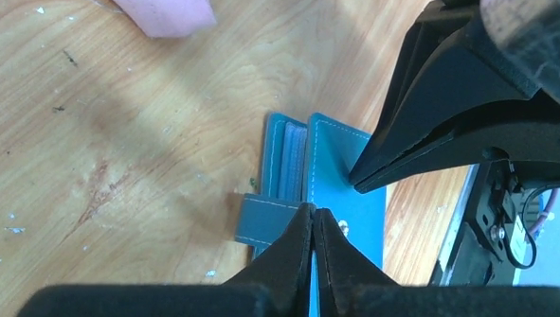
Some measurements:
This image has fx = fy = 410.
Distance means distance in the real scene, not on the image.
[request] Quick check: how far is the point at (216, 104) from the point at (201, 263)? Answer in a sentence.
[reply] The Euclidean distance from the point at (216, 104) to the point at (201, 263) measures 6.9 cm.
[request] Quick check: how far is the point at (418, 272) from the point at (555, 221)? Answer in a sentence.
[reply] The Euclidean distance from the point at (418, 272) to the point at (555, 221) measures 30.5 cm.
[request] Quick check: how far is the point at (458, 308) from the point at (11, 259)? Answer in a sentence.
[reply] The Euclidean distance from the point at (458, 308) to the point at (11, 259) measures 14.2 cm.
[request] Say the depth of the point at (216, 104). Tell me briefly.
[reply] The point at (216, 104) sits 18.4 cm from the camera.
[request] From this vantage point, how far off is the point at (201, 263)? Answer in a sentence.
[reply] The camera sees the point at (201, 263) at a depth of 17.2 cm.
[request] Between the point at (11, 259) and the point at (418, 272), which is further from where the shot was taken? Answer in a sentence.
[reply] Between the point at (11, 259) and the point at (418, 272), the one that lies farther from the camera is the point at (418, 272).
